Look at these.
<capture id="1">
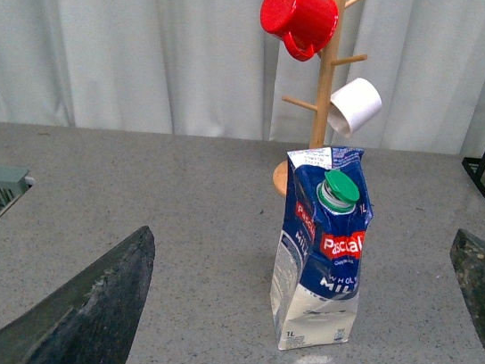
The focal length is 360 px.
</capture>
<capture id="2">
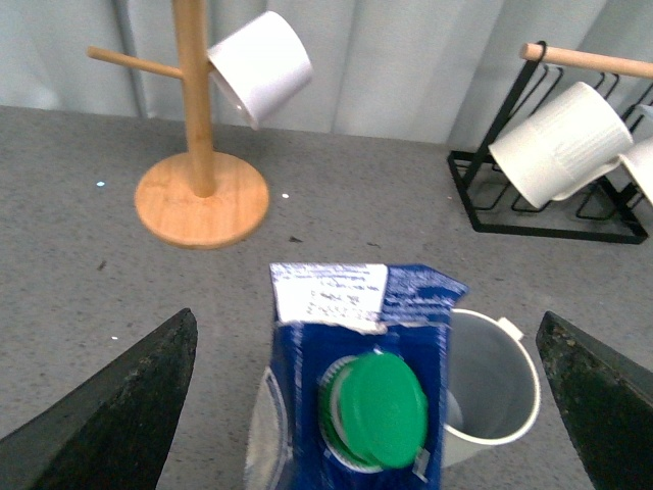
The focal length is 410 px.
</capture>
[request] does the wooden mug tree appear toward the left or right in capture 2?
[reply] left
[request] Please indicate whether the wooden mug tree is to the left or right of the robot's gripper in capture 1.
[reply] right
